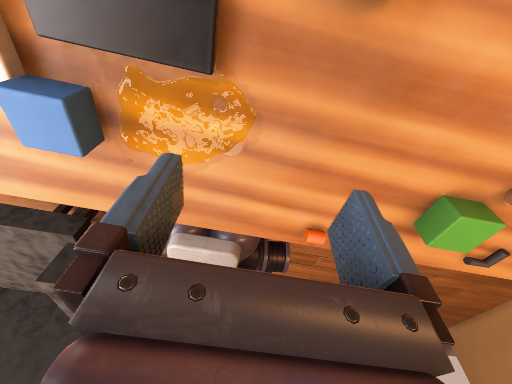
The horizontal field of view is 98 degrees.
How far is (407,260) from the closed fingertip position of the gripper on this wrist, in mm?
75

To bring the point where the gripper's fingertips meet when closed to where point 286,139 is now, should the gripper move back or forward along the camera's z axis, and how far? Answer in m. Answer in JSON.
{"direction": "forward", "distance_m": 0.053}

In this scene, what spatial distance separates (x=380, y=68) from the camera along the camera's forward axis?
14.7cm

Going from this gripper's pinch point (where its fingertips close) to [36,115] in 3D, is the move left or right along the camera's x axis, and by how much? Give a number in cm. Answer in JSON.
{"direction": "left", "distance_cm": 15.3}

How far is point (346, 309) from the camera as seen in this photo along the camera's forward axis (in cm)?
6.3

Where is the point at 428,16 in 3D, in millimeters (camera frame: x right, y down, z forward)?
(100, -102, 128)

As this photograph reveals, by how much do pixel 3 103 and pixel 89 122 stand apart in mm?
46

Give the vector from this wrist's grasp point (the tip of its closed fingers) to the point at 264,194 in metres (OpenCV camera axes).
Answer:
(0.004, -0.001, 0.093)

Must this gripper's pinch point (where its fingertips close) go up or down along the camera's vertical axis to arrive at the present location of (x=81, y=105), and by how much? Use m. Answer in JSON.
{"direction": "up", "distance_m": 0.065}

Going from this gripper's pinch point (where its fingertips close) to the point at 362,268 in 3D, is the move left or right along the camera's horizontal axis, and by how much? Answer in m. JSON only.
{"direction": "right", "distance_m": 0.044}

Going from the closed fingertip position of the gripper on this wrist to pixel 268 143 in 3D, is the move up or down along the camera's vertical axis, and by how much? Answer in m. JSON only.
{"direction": "up", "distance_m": 0.044}

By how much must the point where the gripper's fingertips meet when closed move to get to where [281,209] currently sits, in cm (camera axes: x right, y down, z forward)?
(2.3, 1.6, 10.6)

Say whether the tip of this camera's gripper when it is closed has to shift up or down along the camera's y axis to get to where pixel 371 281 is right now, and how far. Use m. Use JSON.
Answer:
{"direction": "down", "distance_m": 0.035}

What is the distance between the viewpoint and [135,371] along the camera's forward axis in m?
0.044

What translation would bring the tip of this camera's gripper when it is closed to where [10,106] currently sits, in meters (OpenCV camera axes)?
(-0.167, -0.060, 0.016)

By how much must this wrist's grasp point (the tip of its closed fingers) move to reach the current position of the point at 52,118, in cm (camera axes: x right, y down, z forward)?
(-14.3, -5.3, 2.0)

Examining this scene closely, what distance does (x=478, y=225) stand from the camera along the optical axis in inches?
7.66

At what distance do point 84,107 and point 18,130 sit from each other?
0.048 m

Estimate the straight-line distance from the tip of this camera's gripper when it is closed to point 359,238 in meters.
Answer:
0.055

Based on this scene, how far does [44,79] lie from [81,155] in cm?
5.7
